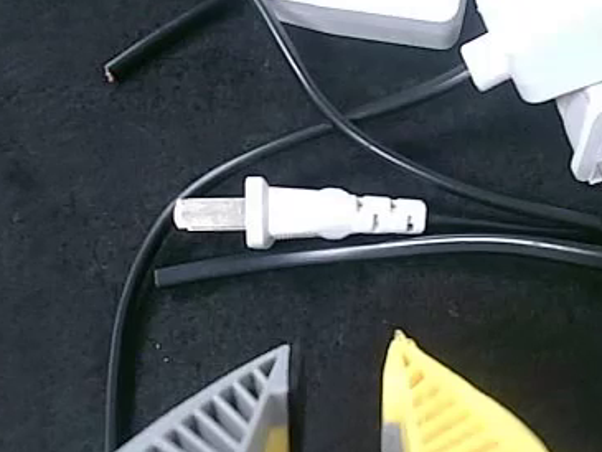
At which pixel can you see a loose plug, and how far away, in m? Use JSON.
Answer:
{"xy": [305, 213], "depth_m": 0.162}

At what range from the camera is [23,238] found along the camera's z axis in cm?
18.6

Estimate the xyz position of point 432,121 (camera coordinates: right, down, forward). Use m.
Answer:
(0.032, -0.025, 0.180)

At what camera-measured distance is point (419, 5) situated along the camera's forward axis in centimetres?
16.8

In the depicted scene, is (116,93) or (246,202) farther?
(116,93)

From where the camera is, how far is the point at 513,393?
0.512ft

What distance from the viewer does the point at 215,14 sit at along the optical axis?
0.199 meters

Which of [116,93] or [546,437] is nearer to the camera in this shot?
[546,437]

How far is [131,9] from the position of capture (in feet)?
0.669

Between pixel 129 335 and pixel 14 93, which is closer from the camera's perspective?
pixel 129 335

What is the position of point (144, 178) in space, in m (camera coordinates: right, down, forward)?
(-0.039, -0.012, 0.186)

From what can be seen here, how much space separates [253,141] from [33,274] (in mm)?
61

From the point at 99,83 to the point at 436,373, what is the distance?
0.123 metres

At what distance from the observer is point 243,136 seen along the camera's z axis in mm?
186

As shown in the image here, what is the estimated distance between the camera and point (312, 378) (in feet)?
0.536

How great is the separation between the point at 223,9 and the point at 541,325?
114 millimetres

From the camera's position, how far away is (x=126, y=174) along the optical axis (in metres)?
0.187

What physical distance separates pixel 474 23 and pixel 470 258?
0.060 m
